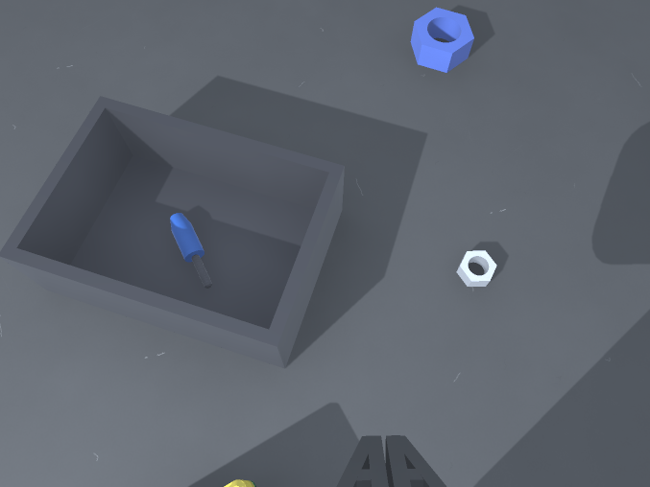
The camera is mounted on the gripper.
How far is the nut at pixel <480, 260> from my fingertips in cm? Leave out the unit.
16.2

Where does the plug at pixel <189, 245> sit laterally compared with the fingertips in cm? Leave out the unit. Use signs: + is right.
-8.3

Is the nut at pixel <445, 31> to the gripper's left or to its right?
right

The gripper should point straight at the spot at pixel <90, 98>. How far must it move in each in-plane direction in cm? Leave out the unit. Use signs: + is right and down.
(-15.4, -7.8)

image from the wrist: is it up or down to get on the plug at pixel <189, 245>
up

